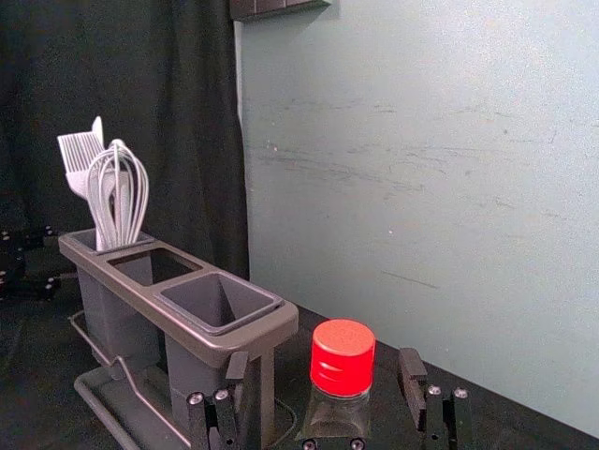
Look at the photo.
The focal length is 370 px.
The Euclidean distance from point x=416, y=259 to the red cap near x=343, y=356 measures 61.4 centimeters.
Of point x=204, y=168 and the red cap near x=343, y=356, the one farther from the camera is point x=204, y=168.
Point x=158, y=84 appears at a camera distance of 84.8 centimeters.
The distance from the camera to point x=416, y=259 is 73.4 centimeters.
